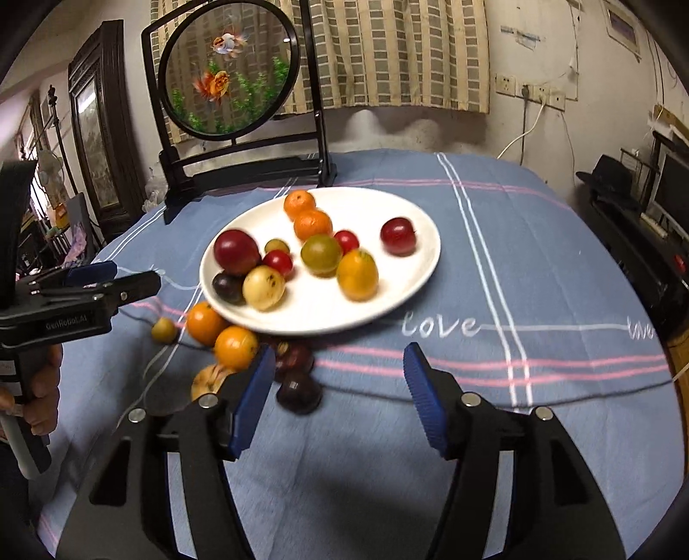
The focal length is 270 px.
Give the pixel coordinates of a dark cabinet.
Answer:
[101, 138]

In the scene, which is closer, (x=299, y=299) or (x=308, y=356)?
(x=308, y=356)

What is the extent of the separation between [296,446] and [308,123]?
110.7 centimetres

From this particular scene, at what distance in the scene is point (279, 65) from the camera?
0.320 meters

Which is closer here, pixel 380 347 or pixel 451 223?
pixel 380 347

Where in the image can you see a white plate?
(401, 284)

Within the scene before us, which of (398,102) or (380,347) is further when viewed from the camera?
(398,102)

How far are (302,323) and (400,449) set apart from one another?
0.421ft

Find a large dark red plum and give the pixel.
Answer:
[236, 252]

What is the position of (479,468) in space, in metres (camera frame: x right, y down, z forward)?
(0.034, 0.045, 0.046)

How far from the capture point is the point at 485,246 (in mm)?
267

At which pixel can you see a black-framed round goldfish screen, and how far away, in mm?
(228, 71), 325 mm

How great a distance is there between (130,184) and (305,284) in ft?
5.030

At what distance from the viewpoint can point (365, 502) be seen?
0.373 ft

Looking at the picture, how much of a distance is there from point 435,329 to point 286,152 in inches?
42.85

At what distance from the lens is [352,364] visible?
0.617 feet

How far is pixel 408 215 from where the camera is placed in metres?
0.302

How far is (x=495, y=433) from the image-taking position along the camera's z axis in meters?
0.057

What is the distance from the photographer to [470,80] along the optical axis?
628mm

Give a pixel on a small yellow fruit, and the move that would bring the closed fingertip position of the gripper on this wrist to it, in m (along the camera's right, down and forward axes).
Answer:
(164,330), offset (-0.175, 0.011, 0.085)

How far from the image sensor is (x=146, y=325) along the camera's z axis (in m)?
0.233

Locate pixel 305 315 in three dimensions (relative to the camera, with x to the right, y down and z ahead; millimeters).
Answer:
(-31, 29, 228)

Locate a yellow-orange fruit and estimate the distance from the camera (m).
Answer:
(358,274), 0.217 m
